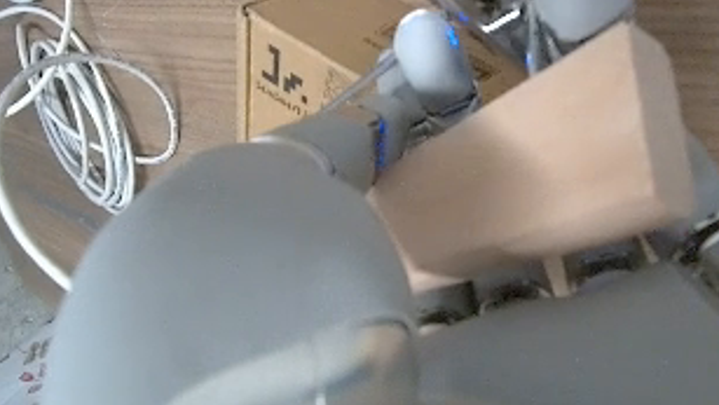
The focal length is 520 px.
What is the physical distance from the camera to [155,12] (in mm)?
358

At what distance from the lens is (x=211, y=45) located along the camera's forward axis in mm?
337

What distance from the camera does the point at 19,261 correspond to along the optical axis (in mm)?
930

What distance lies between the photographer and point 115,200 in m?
0.51

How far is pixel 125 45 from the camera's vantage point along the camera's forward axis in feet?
1.31

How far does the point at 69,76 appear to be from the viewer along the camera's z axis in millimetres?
447

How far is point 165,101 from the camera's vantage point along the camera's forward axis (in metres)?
0.39

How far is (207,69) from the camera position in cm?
35.2

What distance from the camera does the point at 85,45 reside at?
0.44m
